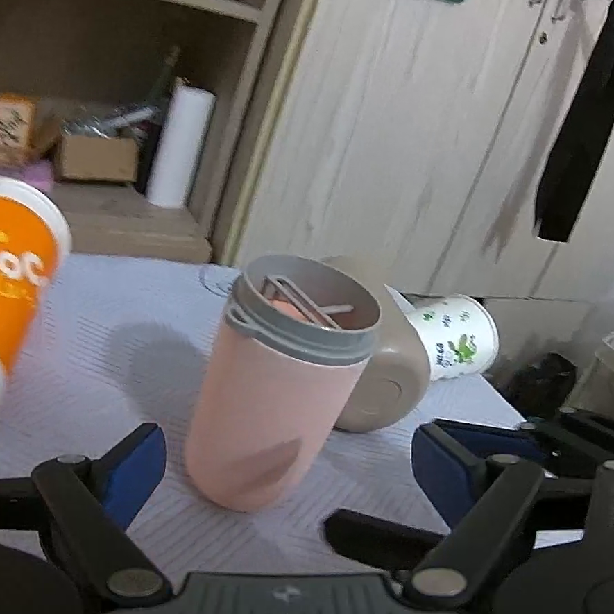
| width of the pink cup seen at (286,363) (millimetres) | 57 |
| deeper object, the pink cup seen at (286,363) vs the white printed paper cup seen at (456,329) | white printed paper cup |
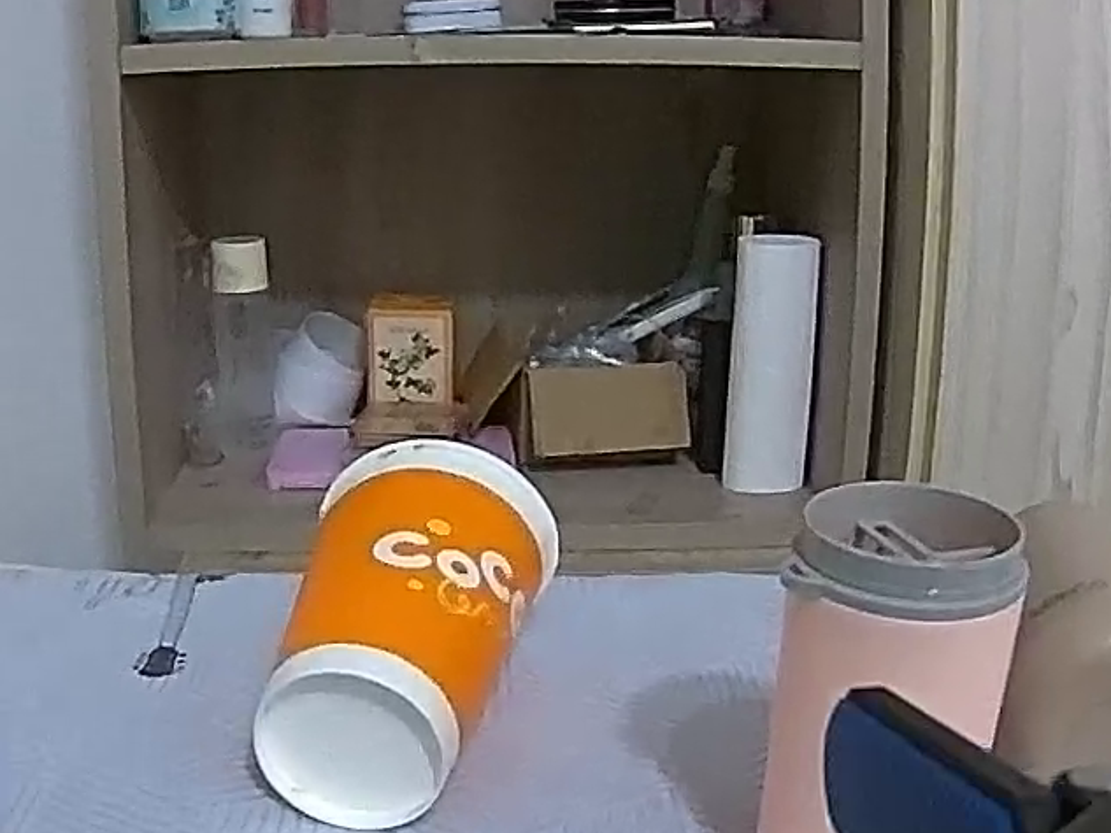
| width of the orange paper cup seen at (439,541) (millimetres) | 70 |
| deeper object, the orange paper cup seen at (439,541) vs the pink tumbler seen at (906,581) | orange paper cup |
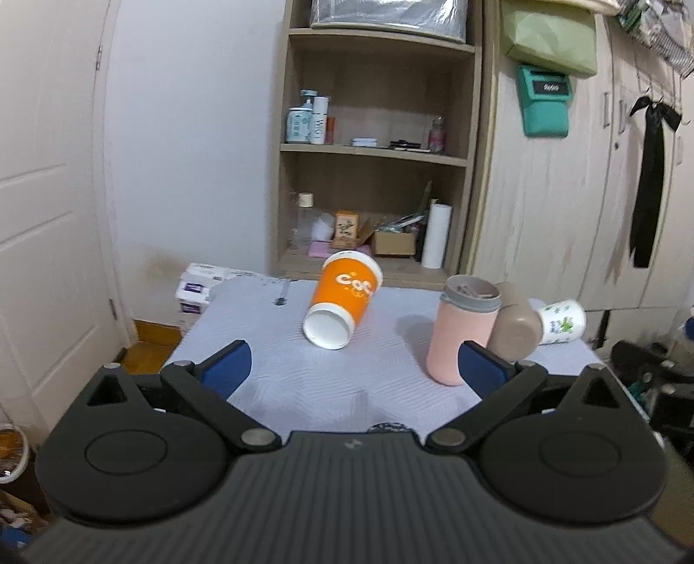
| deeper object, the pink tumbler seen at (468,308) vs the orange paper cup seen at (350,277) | orange paper cup |
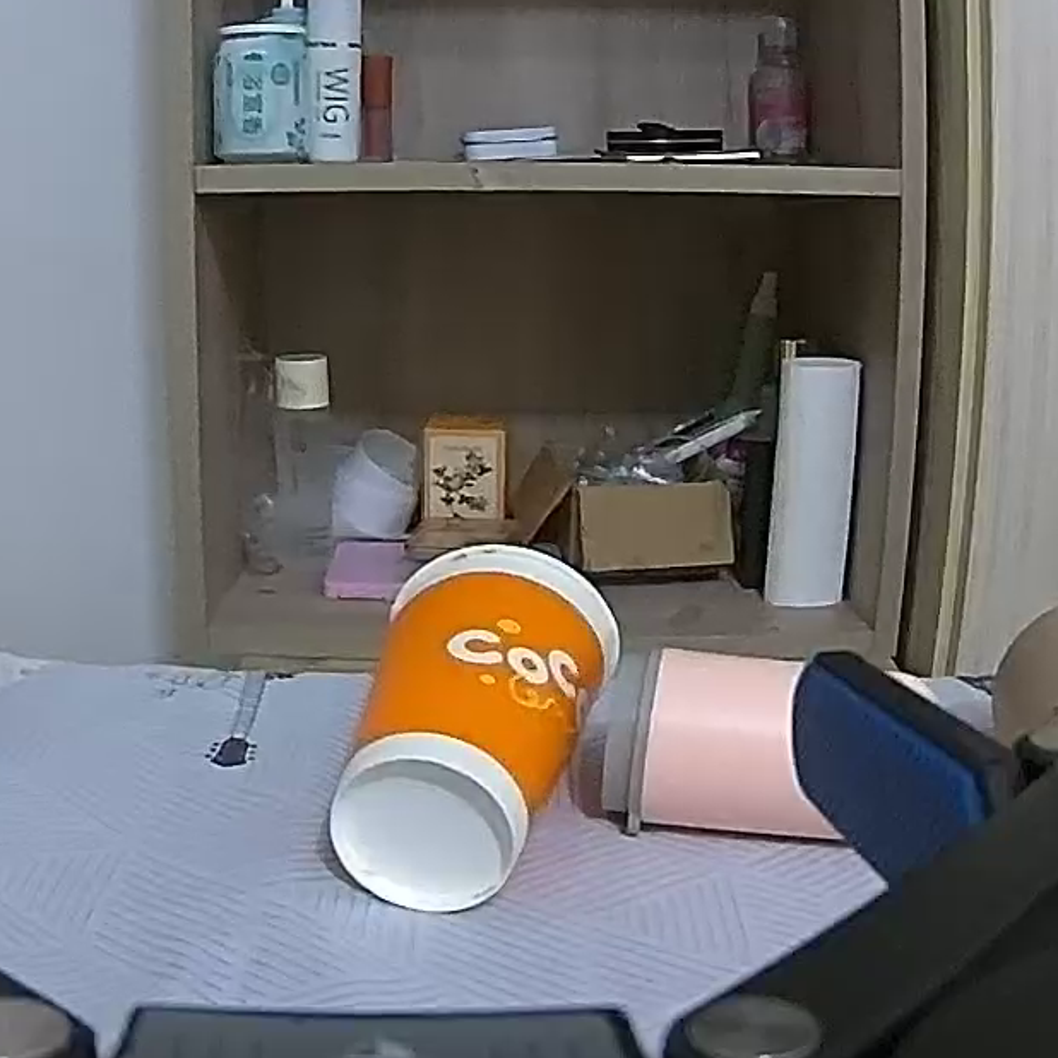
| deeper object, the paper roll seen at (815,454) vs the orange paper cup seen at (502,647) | paper roll |
